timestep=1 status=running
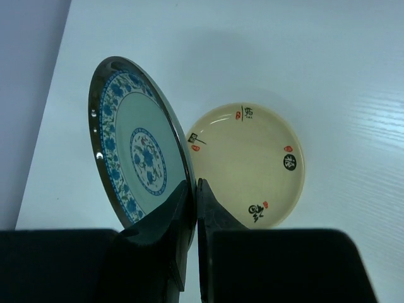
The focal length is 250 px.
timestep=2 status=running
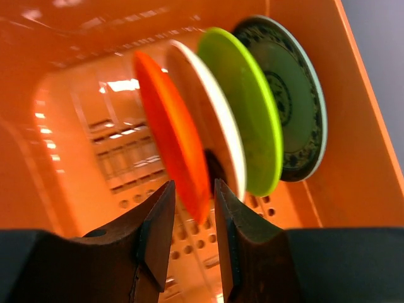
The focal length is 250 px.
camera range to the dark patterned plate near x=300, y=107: 7.7 inches
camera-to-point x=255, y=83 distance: 6.1 inches
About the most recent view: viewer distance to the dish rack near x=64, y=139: 10.3 inches
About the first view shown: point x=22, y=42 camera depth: 17.6 inches
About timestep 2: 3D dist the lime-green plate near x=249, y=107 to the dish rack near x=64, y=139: 7.9 inches
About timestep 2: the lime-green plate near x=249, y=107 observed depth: 6.8 inches
